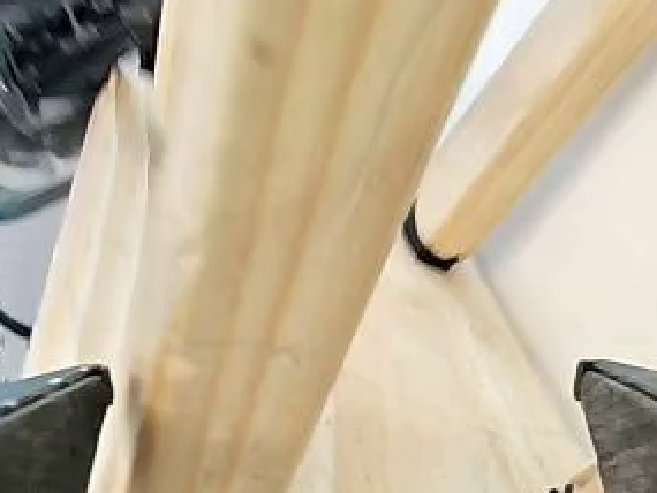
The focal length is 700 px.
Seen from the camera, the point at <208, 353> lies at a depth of 82 millimetres.
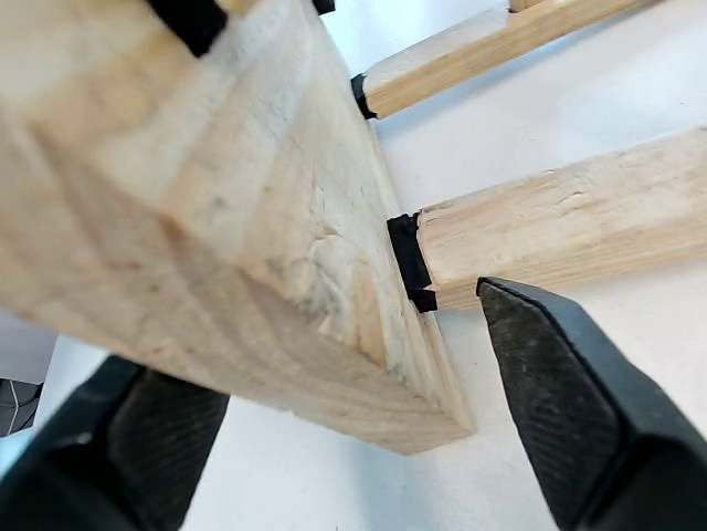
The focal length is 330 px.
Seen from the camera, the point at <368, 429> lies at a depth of 87 millimetres.
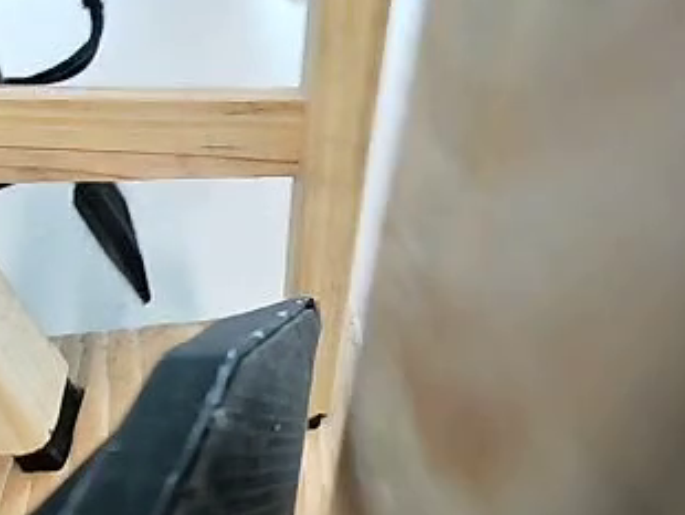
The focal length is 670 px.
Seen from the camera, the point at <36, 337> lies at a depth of 273 millimetres.
